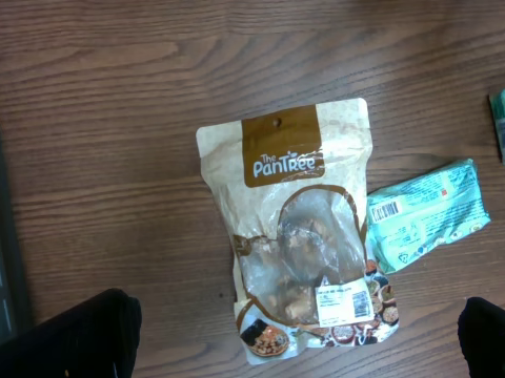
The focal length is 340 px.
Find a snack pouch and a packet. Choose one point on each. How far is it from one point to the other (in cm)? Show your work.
Snack pouch: at (283, 159), depth ≈ 29.0 cm
Packet: at (426, 210), depth ≈ 32.0 cm
Difference in the image plane ≈ 14.0 cm
Depth difference = 32.0 - 29.0 = 3.0 cm
Straight-line distance = √(difference in the image plane² + depth difference²) = √(14.0² + 3.0²) = 14.3 cm
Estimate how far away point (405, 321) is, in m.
0.351
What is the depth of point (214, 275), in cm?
32.6
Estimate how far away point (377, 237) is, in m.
0.323
